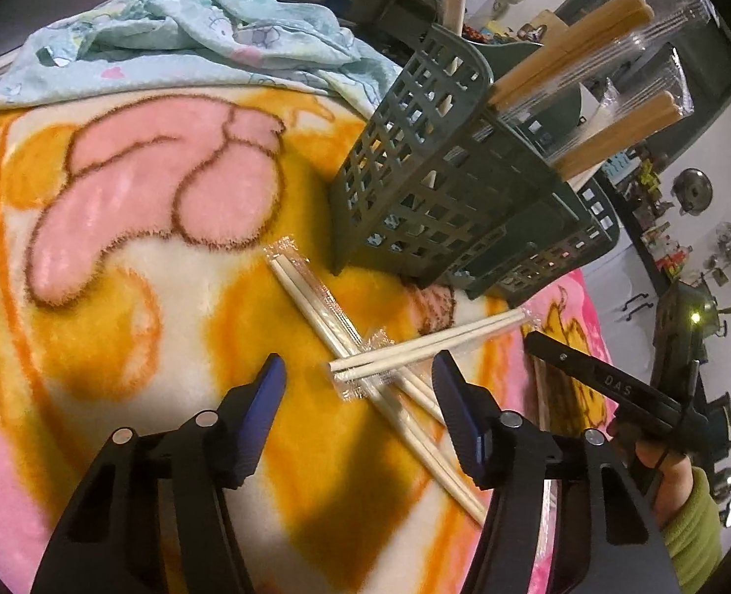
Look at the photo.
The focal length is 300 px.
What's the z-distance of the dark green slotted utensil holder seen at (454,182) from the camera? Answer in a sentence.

The depth is 11.4 cm.

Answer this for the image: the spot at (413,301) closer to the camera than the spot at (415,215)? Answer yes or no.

no

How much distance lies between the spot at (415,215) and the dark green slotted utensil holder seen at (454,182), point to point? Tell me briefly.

Roughly 2.5 cm.

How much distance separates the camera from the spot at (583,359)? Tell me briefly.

Roughly 17.2 cm.

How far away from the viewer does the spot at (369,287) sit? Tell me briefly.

Roughly 16.2 cm from the viewpoint.

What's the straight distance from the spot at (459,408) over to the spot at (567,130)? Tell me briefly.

Estimated: 20.7 cm.

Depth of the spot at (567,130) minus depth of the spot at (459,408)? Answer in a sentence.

The spot at (567,130) is farther by 7.3 cm.

